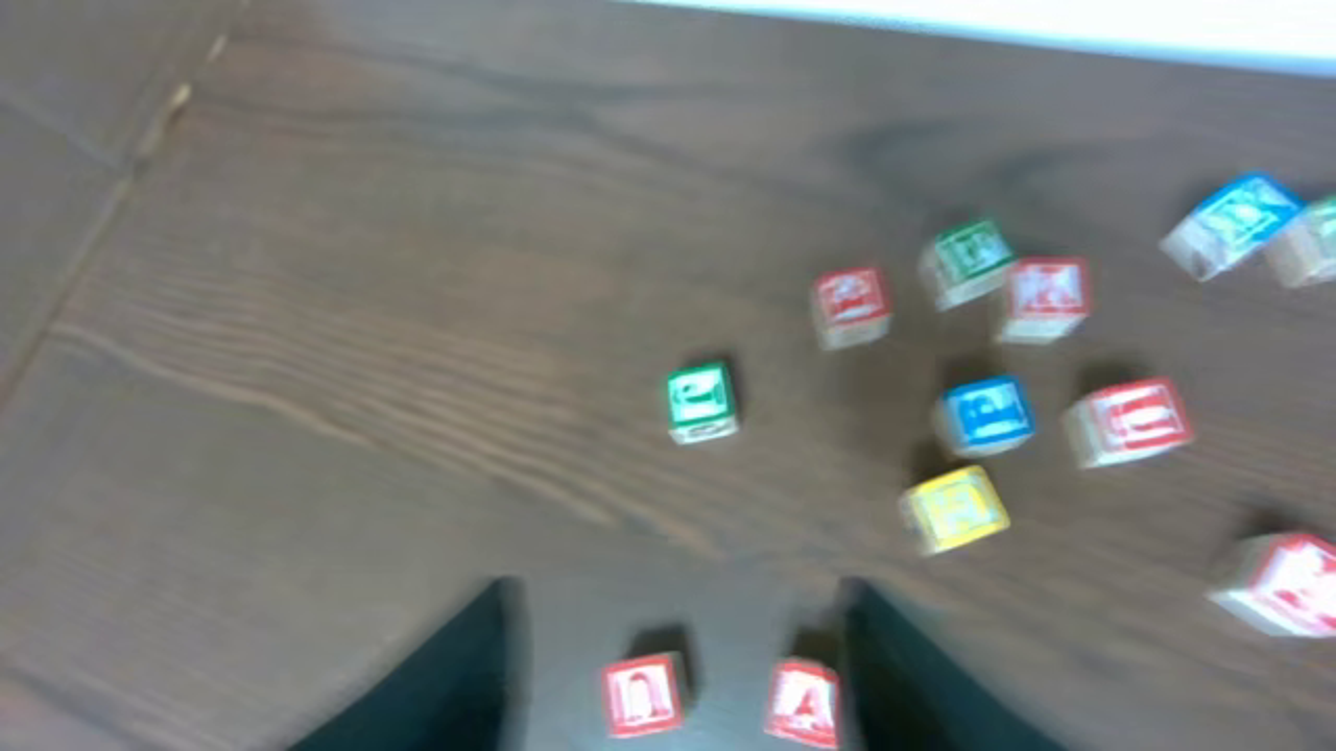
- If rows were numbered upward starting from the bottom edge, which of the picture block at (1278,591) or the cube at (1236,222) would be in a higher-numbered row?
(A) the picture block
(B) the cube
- B
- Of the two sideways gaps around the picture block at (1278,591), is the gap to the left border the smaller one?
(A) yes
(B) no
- B
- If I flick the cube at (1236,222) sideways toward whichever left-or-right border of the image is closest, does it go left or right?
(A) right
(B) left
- A
